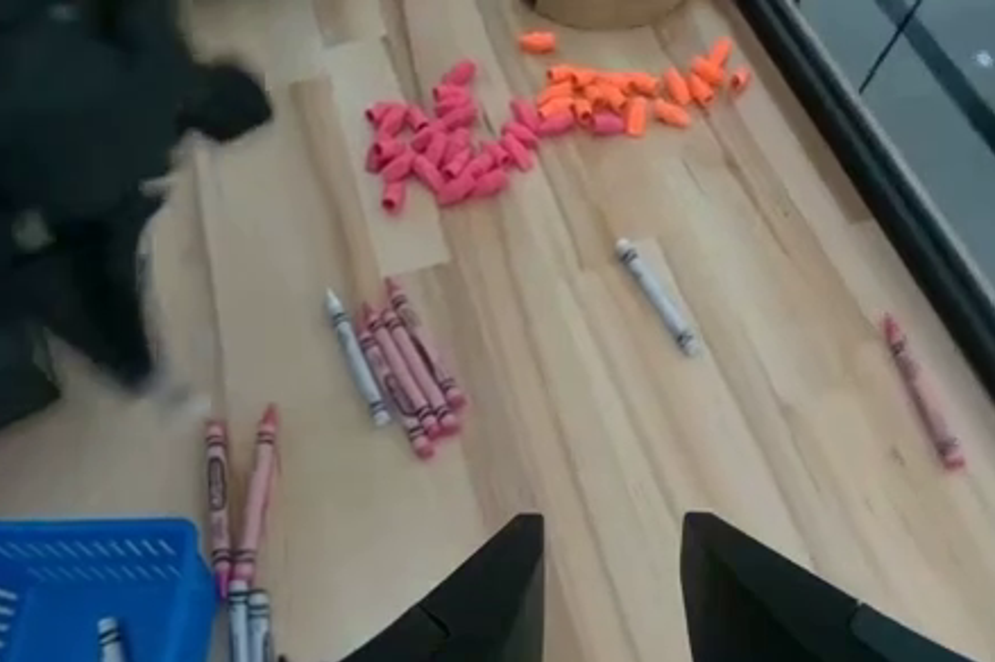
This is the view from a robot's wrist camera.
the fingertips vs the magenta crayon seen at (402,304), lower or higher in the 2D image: lower
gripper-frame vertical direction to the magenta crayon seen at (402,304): down
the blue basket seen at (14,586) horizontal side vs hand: left
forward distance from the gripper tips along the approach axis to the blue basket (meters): 0.185
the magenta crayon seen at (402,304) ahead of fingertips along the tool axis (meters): 0.307
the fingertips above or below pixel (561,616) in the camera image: above
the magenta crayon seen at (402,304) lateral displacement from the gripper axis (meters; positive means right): -0.092
